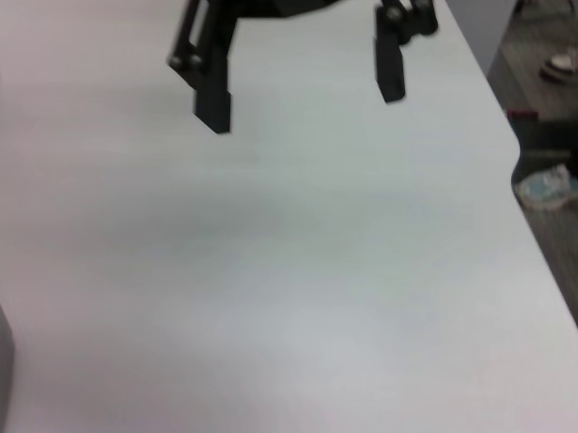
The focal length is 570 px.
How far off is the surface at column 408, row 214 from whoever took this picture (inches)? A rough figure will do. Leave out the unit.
16
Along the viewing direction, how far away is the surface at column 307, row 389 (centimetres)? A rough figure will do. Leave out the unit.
31
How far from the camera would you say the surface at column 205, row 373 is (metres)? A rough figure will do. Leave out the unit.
0.31
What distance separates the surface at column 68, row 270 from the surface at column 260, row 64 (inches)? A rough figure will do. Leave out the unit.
11
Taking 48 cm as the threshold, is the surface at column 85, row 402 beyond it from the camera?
No
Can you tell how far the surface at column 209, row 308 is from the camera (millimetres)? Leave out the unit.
337
